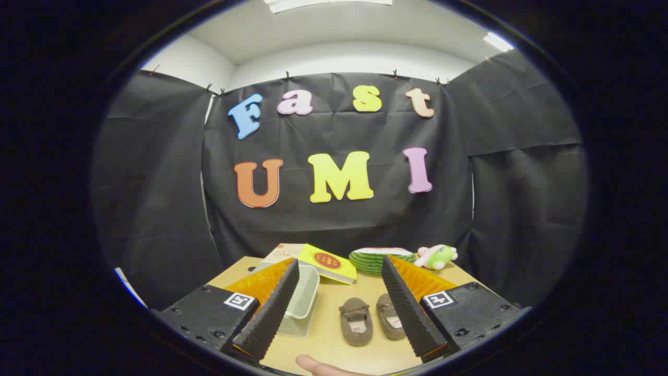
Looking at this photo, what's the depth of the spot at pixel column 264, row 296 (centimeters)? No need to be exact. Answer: ~7 centimeters
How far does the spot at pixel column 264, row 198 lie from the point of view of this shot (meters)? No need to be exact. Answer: ~0.93 meters
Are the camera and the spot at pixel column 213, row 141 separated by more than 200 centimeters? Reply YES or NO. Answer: NO
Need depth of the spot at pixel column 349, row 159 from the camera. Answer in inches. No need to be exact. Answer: ~37 inches
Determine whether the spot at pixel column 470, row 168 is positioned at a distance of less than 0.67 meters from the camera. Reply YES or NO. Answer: NO
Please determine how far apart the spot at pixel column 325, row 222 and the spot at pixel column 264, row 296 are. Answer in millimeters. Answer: ~847 millimeters
